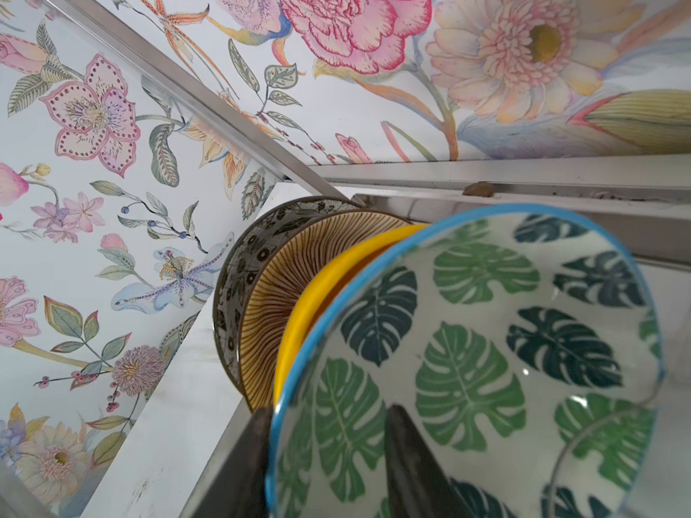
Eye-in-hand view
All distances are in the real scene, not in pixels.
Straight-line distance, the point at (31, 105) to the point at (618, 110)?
71.1 centimetres.

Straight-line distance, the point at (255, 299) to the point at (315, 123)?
34.7 centimetres.

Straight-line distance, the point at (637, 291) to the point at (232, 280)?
15.6 centimetres.

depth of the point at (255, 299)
14.8 centimetres.

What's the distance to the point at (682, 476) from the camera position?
13.4 centimetres.

